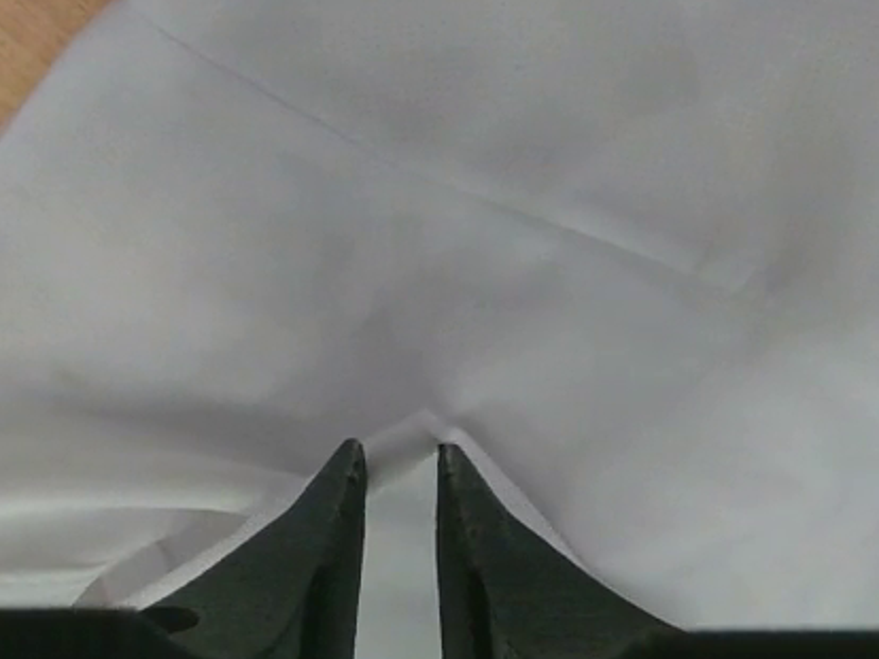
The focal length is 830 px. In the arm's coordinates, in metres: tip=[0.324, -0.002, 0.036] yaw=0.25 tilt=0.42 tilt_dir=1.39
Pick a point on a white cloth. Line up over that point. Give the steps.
White cloth: at (629, 164)
Where the gripper would land: (376, 398)
Error right in the picture ≈ 0.048 m
Error up in the picture ≈ 0.048 m
Picture right, in the arm's axes = (cos(yaw), sin(yaw)) = (cos(0.25), sin(0.25)) = (0.969, 0.247)
Picture up, in the arm's axes = (-sin(yaw), cos(yaw)) = (-0.247, 0.969)
Move = error right × picture right + error up × picture up = 0.048 × (0.969, 0.247) + 0.048 × (-0.247, 0.969) = (0.035, 0.058) m
Target = tip + move = (0.324, -0.002) + (0.035, 0.058) = (0.359, 0.056) m
Distance to move = √(0.035² + 0.058²) = 0.068 m
Lined up to begin with (within 0.02 m)? 0.068 ≥ 0.02, so no
